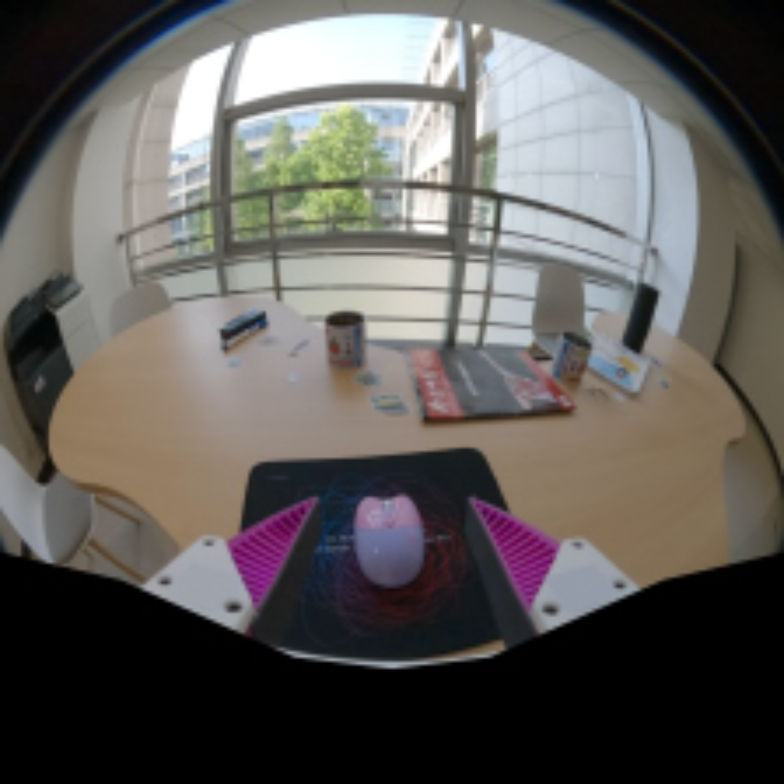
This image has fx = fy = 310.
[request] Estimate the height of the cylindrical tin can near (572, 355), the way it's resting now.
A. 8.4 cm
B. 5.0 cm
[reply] A
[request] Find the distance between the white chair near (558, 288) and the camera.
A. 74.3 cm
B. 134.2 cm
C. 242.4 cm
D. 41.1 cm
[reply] B
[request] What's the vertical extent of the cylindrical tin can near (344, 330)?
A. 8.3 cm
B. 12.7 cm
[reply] A
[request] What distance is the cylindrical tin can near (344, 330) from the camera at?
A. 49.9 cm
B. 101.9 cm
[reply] A
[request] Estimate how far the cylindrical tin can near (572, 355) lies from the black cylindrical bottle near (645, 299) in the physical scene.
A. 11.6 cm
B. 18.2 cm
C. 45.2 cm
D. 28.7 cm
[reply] C
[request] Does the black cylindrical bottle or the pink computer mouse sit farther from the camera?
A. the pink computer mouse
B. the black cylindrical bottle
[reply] B
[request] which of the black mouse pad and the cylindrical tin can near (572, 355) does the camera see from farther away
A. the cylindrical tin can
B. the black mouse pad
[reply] A
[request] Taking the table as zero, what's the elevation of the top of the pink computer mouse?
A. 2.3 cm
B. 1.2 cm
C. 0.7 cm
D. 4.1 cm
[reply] D
